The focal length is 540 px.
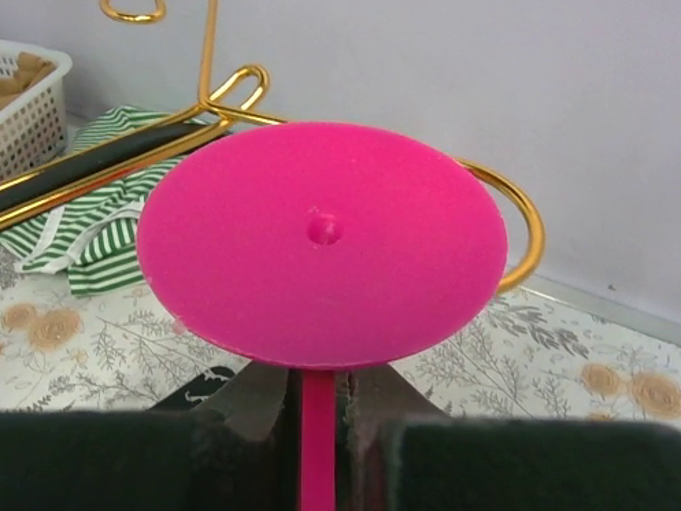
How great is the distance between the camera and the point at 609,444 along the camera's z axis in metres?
0.03

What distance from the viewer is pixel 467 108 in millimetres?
429

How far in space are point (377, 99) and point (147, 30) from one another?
0.26m

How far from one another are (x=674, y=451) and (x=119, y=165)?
0.605ft

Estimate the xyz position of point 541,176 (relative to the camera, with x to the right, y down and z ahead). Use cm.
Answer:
(16.4, -6.5, 44.0)

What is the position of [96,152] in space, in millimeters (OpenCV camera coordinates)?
(-84, -36, 182)

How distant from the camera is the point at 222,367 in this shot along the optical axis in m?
0.44

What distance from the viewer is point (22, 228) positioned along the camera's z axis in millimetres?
547

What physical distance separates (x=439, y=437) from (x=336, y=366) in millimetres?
50

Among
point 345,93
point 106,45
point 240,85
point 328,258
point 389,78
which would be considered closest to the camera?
point 328,258

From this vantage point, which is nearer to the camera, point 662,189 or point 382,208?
point 382,208

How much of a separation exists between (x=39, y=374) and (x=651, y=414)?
48.7cm

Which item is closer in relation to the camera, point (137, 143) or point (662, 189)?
point (137, 143)

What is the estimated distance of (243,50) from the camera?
0.50 meters

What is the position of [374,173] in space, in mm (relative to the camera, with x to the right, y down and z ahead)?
(8, -19, 121)

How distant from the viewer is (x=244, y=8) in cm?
46.4

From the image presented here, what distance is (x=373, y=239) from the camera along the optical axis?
10.7cm

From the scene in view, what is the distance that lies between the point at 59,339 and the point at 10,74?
1.200ft

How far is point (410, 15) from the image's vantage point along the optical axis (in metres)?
0.40

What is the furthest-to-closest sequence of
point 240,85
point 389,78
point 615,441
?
point 240,85, point 389,78, point 615,441

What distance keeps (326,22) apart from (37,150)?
14.72 inches

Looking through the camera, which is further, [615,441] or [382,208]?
[382,208]

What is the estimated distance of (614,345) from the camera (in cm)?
44.7
